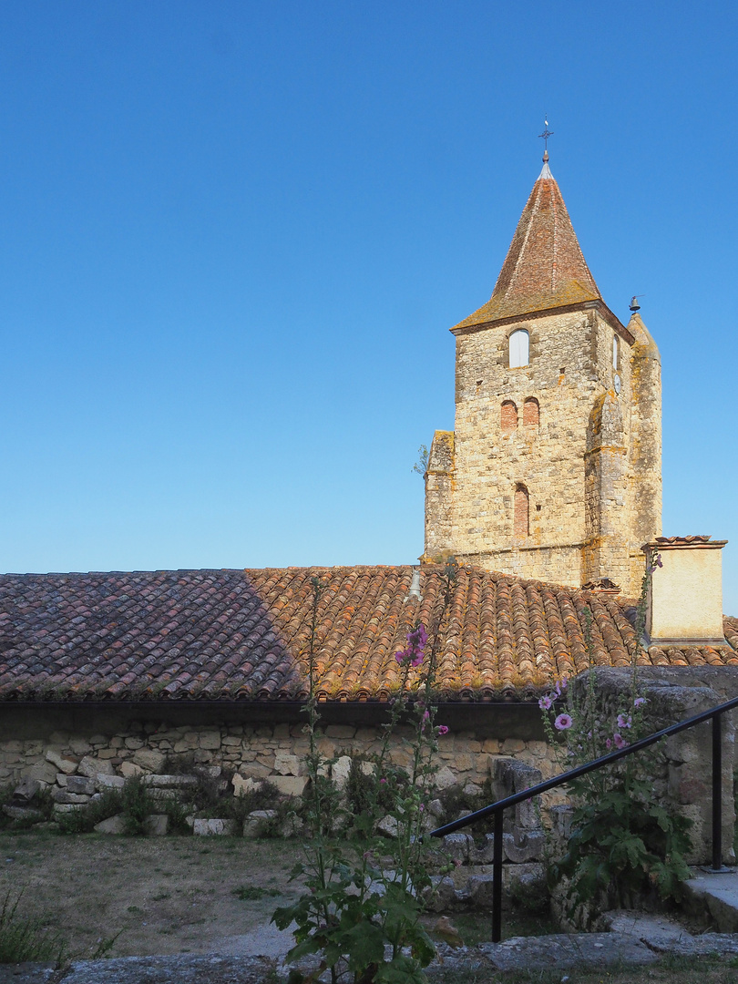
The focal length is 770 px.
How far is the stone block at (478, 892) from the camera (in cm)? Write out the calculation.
Edge pixels: (479, 874), (479, 908)
Actual size ≈ 27.5 cm
Size in pixels = 908 - 874 = 34 px
Depth = focal length × actual size / size in pixels = 770 × 27.5 / 34 = 622.8 cm
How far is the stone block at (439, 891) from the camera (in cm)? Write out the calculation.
Edge pixels: (438, 876), (438, 911)
Actual size ≈ 28.4 cm
Size in pixels = 911 - 876 = 35 px
Depth = focal length × actual size / size in pixels = 770 × 28.4 / 35 = 624.8 cm
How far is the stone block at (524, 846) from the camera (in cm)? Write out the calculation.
Edge pixels: (503, 846), (544, 846)
Actual size ≈ 36.7 cm
Size in pixels = 544 - 503 = 41 px
Depth = focal length × actual size / size in pixels = 770 × 36.7 / 41 = 689.2 cm
